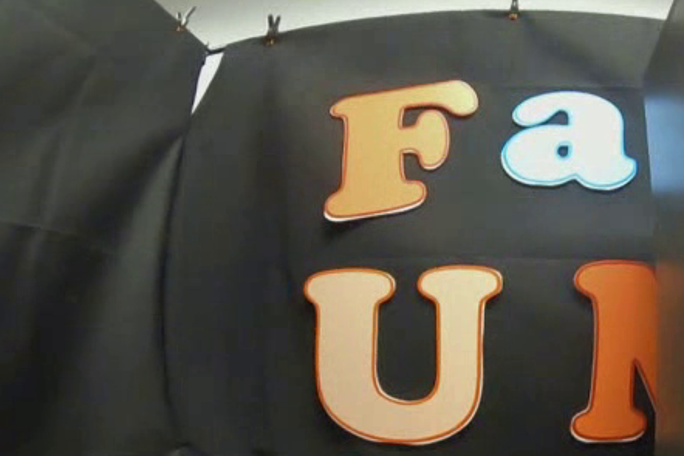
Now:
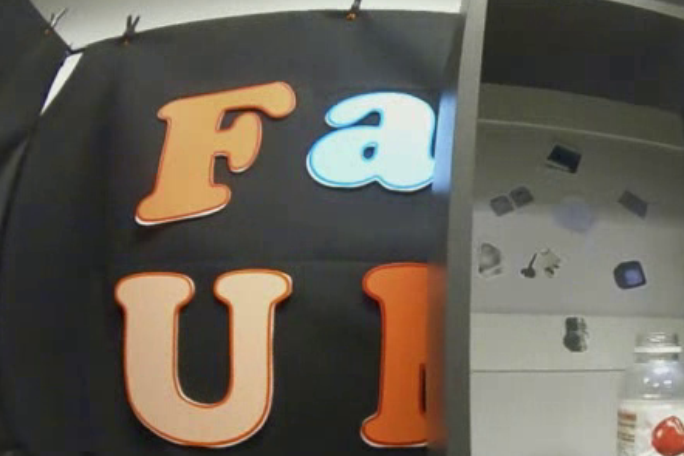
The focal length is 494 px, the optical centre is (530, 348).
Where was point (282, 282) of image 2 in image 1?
[492, 278]
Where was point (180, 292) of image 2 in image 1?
[380, 289]
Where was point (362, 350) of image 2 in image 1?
[573, 346]
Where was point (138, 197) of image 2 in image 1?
[324, 193]
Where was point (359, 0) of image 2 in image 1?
[517, 1]
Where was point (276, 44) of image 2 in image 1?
[441, 43]
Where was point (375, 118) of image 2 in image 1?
[563, 117]
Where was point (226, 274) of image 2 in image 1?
[431, 270]
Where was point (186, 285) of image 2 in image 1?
[386, 281]
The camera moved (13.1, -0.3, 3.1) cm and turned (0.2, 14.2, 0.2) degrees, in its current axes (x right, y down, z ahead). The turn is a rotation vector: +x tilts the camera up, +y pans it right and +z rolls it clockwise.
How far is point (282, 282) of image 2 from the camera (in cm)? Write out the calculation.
Same point in image 1: (492, 278)
Lens distortion: too large to triangulate
Depth ~ 65.2 cm
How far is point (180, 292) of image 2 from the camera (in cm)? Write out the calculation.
Same point in image 1: (380, 289)
Lens distortion: too large to triangulate
Depth ~ 62.1 cm
